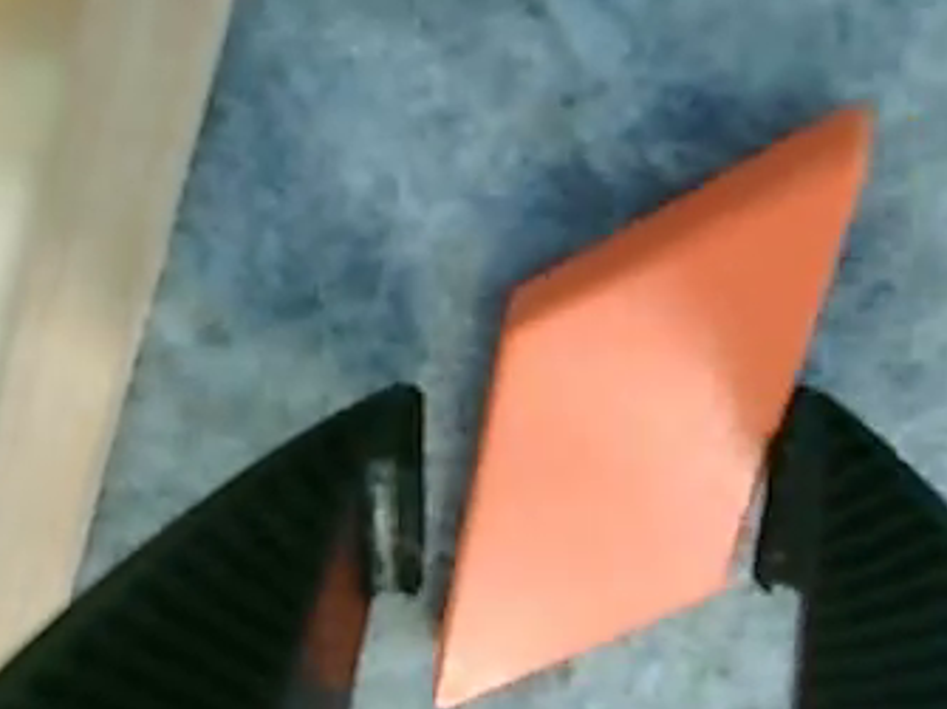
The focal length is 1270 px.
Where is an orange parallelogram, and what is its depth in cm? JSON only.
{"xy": [651, 357], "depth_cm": 10.8}
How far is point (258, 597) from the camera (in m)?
0.094
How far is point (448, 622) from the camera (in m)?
0.127
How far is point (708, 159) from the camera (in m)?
0.109
